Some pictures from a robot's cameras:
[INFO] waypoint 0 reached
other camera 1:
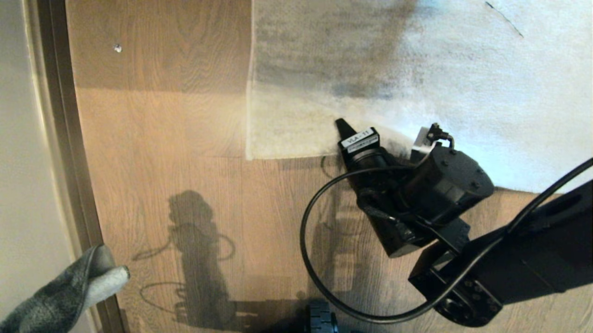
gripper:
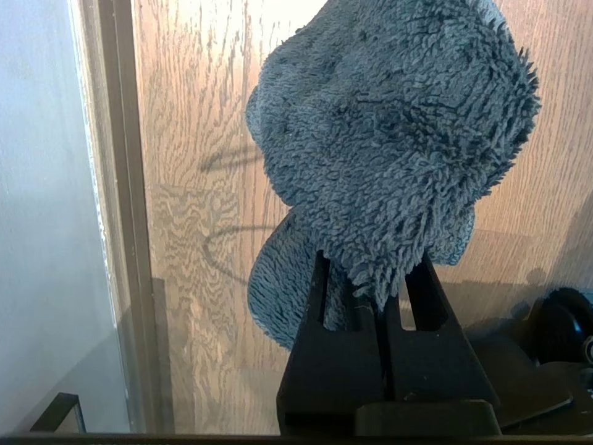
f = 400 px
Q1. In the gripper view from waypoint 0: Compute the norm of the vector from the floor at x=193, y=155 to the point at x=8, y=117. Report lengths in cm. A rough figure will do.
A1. My estimate is 20 centimeters.

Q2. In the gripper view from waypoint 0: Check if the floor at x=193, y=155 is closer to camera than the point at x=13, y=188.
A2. no

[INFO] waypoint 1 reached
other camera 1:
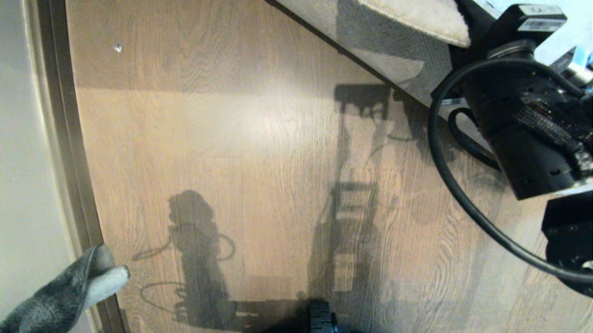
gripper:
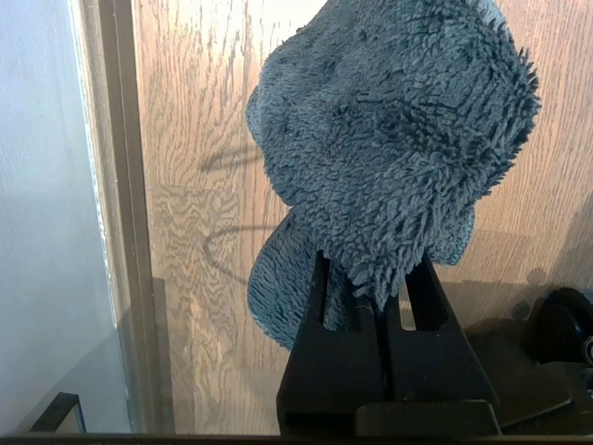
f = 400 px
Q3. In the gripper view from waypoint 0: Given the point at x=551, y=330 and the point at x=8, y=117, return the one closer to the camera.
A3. That would be the point at x=8, y=117.

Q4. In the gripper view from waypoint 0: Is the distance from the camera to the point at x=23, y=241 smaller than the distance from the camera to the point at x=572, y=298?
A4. yes

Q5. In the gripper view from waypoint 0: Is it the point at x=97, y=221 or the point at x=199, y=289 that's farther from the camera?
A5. The farther one is the point at x=199, y=289.

